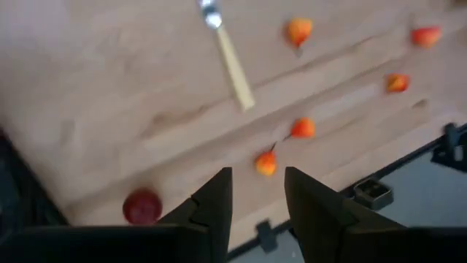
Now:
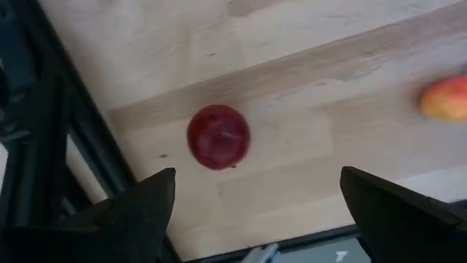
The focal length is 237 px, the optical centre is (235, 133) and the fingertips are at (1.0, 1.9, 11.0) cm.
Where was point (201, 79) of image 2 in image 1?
[129, 174]
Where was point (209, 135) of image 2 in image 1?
[137, 208]
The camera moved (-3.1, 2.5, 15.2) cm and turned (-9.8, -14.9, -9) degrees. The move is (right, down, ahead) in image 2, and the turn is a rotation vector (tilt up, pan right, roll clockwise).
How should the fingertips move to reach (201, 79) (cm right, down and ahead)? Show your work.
Match in image 1: (129, 174)
Lens distortion: small
Corrected for the turn = (129, 174) rotated by (9.8, 14.9, 9) degrees = (196, 120)
Disparity in y = 120 - 79 = 41 px
Pixels from centre = 120 - 133 = -13 px
Depth = (focal length * move down - pixels from centre * move ahead) / disparity = (237 * 2.5 - (-13) * 15.2) / 41 = (592.5 - (-197.6)) / 41 = 790.1 / 41 = 19.3 cm
Right of the camera = (x - centre x) * depth / focal length = (201 - 235) * 19.3 / 237 = -2.8 cm
Down from the camera = (y - centre y) * depth / focal length = (79 - 133) * 19.3 / 237 = -4.4 cm
Offset = (right, down, depth) - fingertips = (-2.8, -4.4, 19.3) - (1.0, 1.9, 11.0) = (-3.8, -6.3, 8.3) cm
Would closing now pinch that exact spot? no
